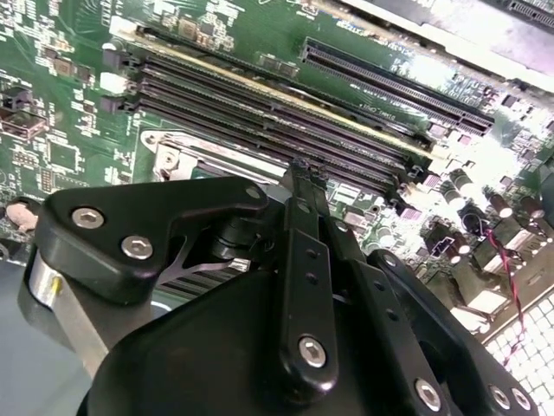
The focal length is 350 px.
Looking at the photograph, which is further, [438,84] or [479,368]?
[438,84]

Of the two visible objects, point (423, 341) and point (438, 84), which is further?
point (438, 84)

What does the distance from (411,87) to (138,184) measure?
117mm

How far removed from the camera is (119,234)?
0.235 feet

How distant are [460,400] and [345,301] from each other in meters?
0.034

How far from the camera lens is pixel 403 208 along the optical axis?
0.550 feet

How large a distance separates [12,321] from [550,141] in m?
0.305

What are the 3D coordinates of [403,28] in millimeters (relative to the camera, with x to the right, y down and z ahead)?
(31, -42, 81)

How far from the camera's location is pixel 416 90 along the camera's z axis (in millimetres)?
144

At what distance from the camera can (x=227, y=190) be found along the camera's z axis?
105mm

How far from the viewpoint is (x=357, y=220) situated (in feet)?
0.616

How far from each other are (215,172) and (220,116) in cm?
3.2

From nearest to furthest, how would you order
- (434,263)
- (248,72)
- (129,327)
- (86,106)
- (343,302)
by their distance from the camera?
(129,327), (343,302), (248,72), (86,106), (434,263)

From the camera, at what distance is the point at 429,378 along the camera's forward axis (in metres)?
0.068

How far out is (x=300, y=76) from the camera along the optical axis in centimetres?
15.4

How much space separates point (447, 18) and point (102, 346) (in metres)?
0.100

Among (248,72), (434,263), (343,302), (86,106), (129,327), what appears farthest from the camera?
(434,263)

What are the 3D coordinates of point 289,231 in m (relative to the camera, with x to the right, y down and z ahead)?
(0.004, 0.007, 0.096)

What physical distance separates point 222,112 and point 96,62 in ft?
0.203

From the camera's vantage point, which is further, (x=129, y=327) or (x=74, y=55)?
(x=74, y=55)

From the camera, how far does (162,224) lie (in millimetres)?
80

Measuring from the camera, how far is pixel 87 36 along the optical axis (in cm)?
15.1

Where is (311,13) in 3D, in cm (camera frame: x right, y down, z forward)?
(1.5, -7.9, 13.9)
